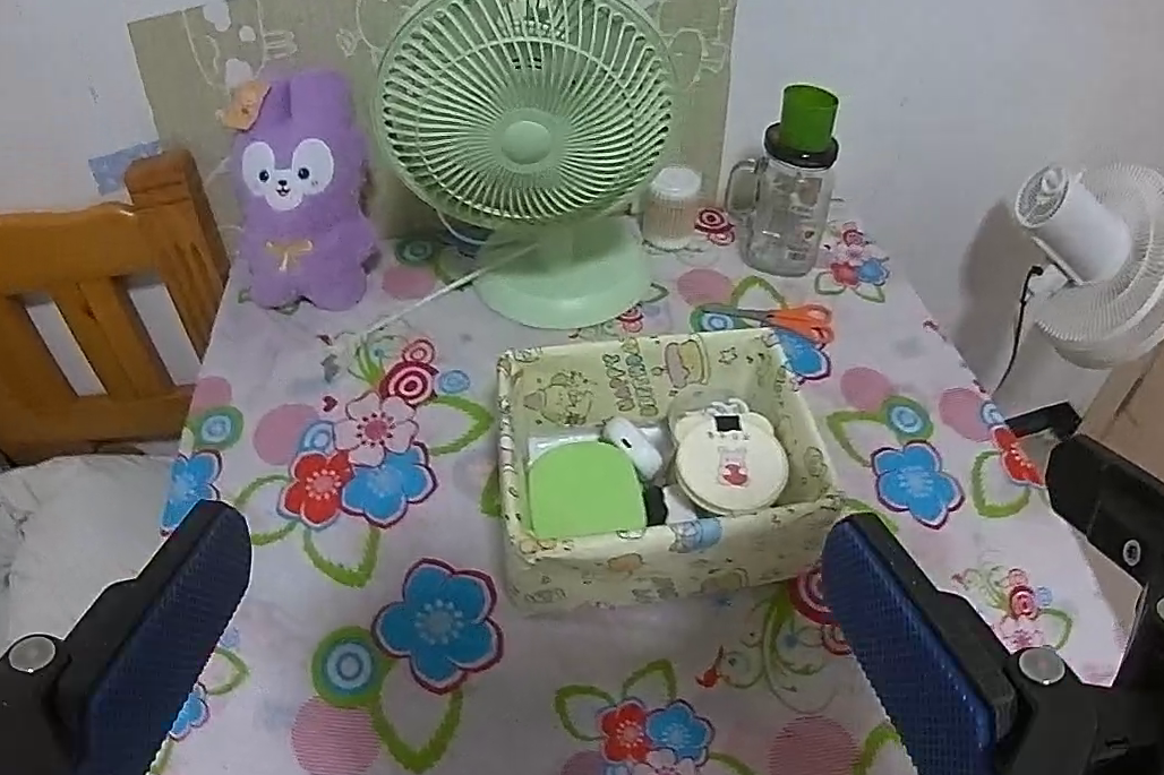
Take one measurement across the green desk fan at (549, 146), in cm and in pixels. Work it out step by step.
Actual span ≈ 21.2 cm
Edges: (374, 123), (659, 161)
Apparent span = √((659 − 374)² + (161 − 123)²) = 288 px
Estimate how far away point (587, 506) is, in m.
0.440
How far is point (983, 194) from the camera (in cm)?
83.4
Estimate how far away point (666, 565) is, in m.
0.376
